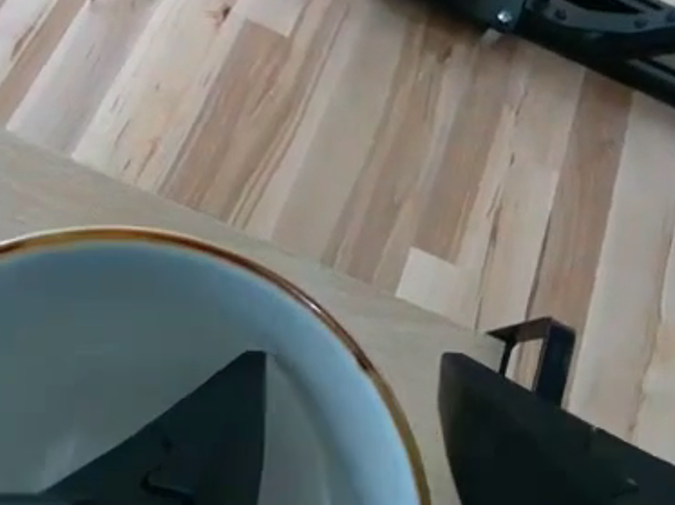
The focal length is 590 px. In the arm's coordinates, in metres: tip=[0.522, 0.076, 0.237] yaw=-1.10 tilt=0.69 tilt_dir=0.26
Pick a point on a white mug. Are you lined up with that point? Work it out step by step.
White mug: at (22, 355)
Where the gripper would land if it went straight down: (258, 446)
Gap right in the picture ≈ -0.062 m
Gap up in the picture ≈ 0.004 m
Picture right, in the arm's axes = (cos(yaw), sin(yaw)) = (cos(-1.10), sin(-1.10)) = (0.454, -0.891)
Picture up, in the arm's axes = (-sin(yaw), cos(yaw)) = (0.891, 0.454)
Move = gap right * picture right + gap up * picture up = -0.062 * (0.454, -0.891) + 0.004 * (0.891, 0.454) = (-0.025, 0.057) m
Goal = tip + move = (0.522, 0.076) + (-0.025, 0.057) = (0.497, 0.133) m
Length of the move = sqrt((-0.025)^2 + 0.057^2) = 0.062 m
Lined up (within 0.02 m)? 0.062 >= 0.02, so no
